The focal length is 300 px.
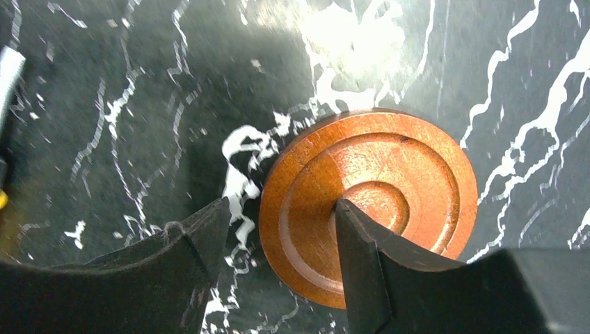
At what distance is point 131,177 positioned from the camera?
0.144m

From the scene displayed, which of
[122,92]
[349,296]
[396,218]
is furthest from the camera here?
[396,218]

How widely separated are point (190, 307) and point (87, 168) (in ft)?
0.303

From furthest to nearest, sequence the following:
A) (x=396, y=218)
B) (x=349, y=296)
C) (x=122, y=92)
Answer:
(x=396, y=218) → (x=122, y=92) → (x=349, y=296)

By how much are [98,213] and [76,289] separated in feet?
0.399

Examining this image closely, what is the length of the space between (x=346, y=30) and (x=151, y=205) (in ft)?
0.406

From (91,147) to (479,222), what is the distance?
0.202 meters

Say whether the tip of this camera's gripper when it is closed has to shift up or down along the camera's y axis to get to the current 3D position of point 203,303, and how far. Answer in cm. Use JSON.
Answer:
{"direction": "down", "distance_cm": 3.0}

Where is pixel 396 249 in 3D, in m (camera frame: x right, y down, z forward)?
(0.028, 0.022, 0.083)

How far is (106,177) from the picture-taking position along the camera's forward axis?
0.472ft

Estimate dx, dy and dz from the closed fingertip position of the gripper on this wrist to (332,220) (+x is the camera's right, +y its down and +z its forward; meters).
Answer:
(0.027, 0.008, 0.003)

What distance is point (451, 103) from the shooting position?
0.465ft

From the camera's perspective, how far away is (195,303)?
0.098m

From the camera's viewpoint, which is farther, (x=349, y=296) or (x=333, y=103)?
(x=333, y=103)

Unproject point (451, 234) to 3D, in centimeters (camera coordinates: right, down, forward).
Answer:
(8.0, 3.3, 15.4)

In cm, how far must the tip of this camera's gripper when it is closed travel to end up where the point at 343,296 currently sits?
6.3

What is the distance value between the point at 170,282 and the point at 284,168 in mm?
74

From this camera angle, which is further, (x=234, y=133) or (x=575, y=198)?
(x=575, y=198)

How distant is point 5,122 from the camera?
13.2 cm

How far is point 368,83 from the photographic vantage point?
136 millimetres

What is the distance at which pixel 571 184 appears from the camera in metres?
0.161

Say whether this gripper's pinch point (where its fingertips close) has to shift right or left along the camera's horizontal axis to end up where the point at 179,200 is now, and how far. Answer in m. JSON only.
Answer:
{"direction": "left", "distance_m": 0.050}

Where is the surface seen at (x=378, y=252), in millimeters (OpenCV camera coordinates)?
(22, 22, 80)

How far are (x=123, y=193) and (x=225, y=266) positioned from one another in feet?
0.213

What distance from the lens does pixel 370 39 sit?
0.130 m

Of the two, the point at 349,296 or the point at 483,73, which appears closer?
the point at 349,296

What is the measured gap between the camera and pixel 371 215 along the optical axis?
0.499 ft
